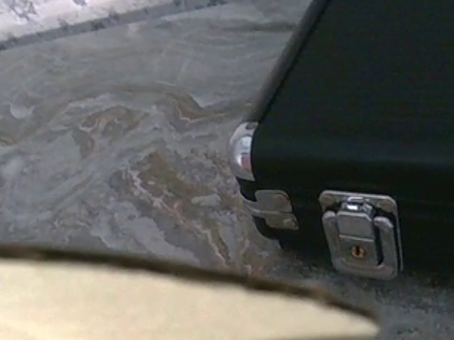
I want a half-size crop that excludes the metal latch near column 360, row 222. Which half do I discard, left or right?
(a) left (b) right
(b)
After a vertical flip of this frame, where would the metal latch appear: right or left?
(a) left (b) right
(b)
